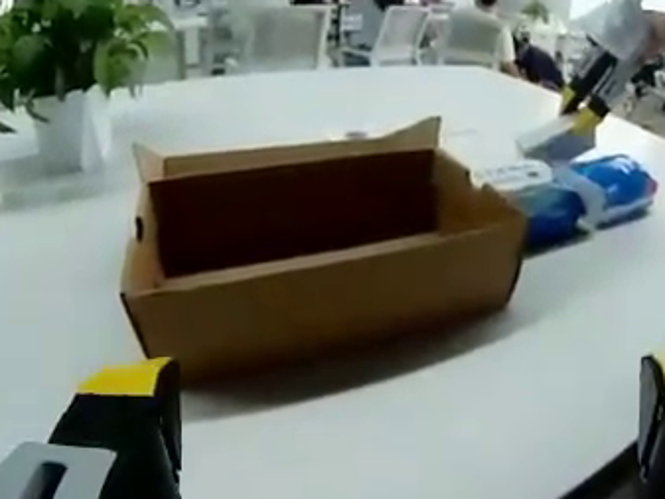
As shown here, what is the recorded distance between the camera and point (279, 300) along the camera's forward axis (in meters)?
0.26

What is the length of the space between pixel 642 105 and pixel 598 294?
454.2 centimetres

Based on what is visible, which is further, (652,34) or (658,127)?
(658,127)

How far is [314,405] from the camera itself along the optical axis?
273 mm

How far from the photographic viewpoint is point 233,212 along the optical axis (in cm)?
38.0

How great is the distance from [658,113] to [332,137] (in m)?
4.30

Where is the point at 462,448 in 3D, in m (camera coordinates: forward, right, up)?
(0.238, 0.076, -0.131)

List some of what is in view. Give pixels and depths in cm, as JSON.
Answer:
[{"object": "potted plant", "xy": [70, 54], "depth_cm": 45.9}]

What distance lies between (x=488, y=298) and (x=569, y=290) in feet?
0.32

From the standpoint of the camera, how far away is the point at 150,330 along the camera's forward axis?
247mm

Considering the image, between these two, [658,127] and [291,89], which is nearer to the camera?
[291,89]

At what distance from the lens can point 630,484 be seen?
19.6cm

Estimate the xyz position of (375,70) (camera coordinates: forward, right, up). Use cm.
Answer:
(116.1, 12.0, 53.1)

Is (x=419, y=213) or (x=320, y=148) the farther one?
(x=320, y=148)

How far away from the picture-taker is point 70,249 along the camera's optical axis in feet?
1.36

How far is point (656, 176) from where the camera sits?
1.808 feet

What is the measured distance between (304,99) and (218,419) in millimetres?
754

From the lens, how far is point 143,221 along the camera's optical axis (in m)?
0.30
